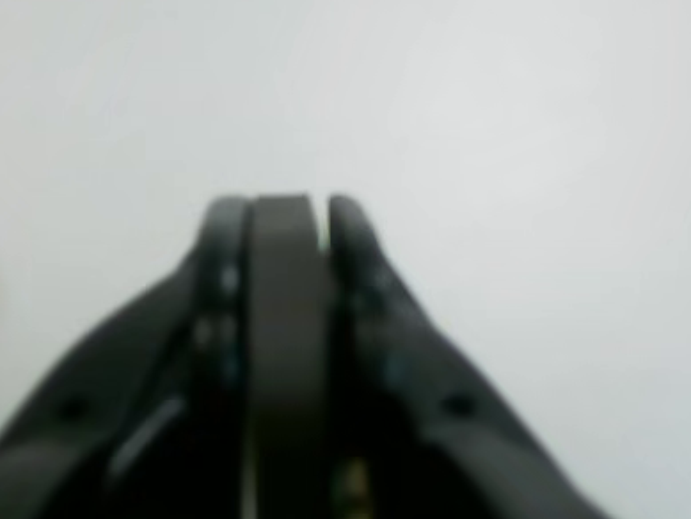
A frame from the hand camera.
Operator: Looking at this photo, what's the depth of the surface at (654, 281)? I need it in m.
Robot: 0.170 meters
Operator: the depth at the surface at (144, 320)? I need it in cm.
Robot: 9.8 centimeters
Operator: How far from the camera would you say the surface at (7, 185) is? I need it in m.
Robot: 0.166 meters
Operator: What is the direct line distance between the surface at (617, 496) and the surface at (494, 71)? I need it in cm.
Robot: 7.6 centimeters
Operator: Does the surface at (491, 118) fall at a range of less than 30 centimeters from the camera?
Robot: Yes
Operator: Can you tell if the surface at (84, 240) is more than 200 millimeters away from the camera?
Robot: No
